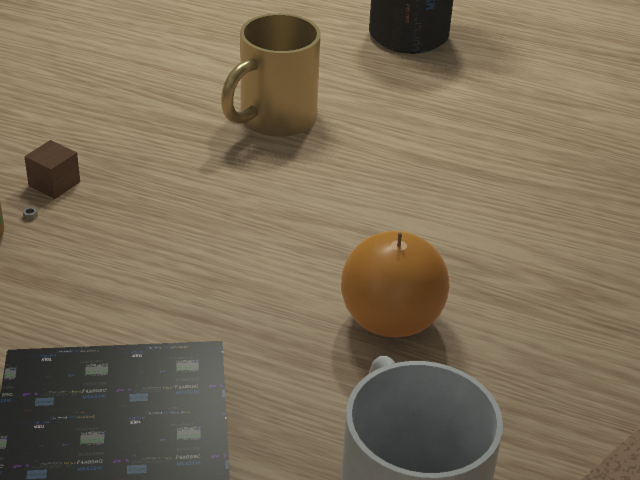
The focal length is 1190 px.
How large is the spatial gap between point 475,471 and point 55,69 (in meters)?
0.64

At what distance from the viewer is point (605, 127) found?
103.8cm

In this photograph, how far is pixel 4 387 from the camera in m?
0.75

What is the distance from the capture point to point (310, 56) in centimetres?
97.3

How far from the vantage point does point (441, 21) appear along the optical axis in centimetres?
110.7

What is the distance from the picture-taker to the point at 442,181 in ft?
3.17

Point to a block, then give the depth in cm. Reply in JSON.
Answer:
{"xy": [52, 169], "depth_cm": 91.2}

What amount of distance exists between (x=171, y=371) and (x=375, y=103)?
384mm

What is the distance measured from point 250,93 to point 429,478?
48.3 centimetres

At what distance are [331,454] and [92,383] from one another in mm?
157

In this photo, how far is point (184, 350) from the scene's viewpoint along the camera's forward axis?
0.78 metres

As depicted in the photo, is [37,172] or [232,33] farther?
[232,33]

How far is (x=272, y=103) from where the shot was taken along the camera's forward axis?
98.8 cm

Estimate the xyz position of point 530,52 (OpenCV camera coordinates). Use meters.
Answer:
(0.200, -0.178, 1.135)

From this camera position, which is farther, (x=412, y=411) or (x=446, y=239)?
(x=446, y=239)

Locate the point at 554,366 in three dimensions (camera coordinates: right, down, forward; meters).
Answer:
(0.159, 0.086, 0.807)

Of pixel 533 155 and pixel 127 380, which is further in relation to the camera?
pixel 533 155

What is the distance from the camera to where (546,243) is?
91.0cm
